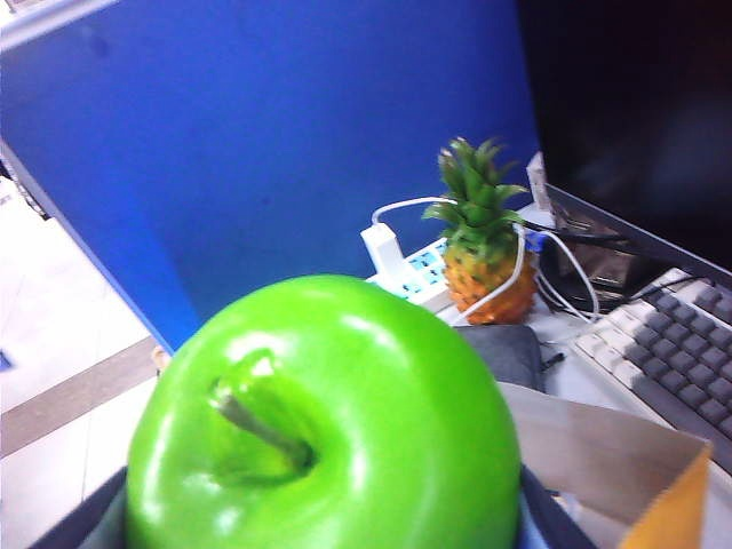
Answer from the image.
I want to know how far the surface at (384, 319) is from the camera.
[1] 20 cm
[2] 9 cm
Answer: 2
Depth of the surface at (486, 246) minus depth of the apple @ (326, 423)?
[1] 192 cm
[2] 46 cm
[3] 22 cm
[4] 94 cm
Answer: 2
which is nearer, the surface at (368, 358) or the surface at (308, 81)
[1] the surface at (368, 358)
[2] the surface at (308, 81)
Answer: 1
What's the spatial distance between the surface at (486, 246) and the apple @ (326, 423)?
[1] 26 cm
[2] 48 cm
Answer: 2
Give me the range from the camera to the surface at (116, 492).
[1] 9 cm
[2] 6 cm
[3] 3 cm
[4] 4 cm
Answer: 1
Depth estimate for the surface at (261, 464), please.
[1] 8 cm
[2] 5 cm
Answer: 1
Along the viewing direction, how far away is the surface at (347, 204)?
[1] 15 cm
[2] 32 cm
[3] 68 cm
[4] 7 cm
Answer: 3
